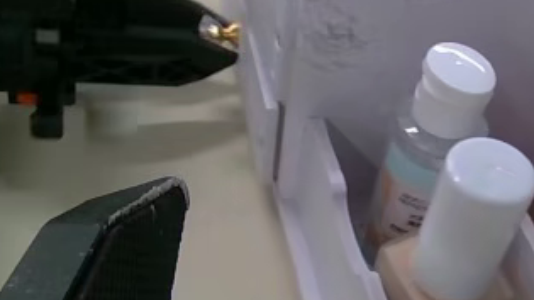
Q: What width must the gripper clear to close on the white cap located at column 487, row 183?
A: 0.9 inches
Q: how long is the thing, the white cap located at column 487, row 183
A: 1.9 inches
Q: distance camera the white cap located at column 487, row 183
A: 6.6 inches
